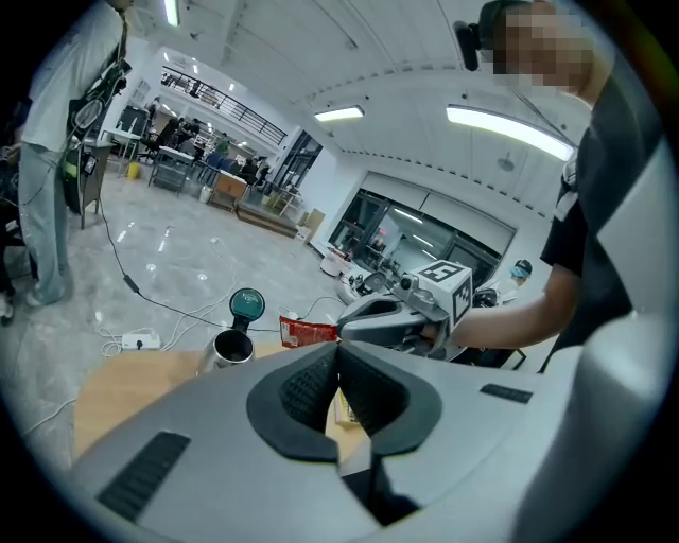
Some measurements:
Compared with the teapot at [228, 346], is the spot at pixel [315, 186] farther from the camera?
Yes.
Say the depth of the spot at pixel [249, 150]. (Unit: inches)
Maybe 162 in.
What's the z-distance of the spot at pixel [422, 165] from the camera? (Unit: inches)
About 105 in.
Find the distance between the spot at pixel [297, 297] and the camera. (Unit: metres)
Maybe 1.92 m.
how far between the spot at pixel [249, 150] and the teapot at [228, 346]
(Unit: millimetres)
The distance is about 6140 mm.
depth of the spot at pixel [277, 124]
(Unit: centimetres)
About 416 cm.
